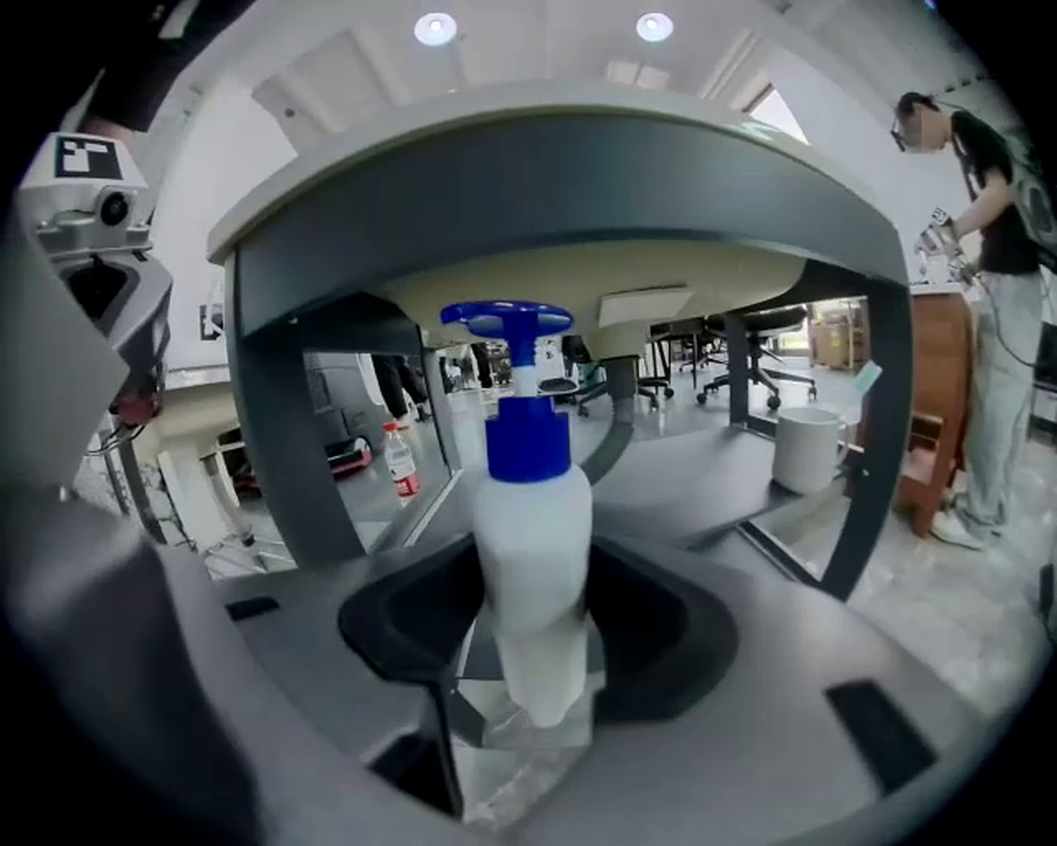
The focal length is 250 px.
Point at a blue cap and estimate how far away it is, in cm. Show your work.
Pixel: (526, 437)
Endpoints: (528, 397), (528, 481)
Apparent span = 481 - 397 = 84 px
Actual span: about 2.6 cm
Distance from the camera = focal length * actual span / apparent span = 250 * 2.6 / 84 = 7.7 cm
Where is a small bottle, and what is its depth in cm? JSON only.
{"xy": [398, 453], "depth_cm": 55.0}
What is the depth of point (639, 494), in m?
0.33
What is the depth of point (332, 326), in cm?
19.2
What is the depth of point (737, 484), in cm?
28.4
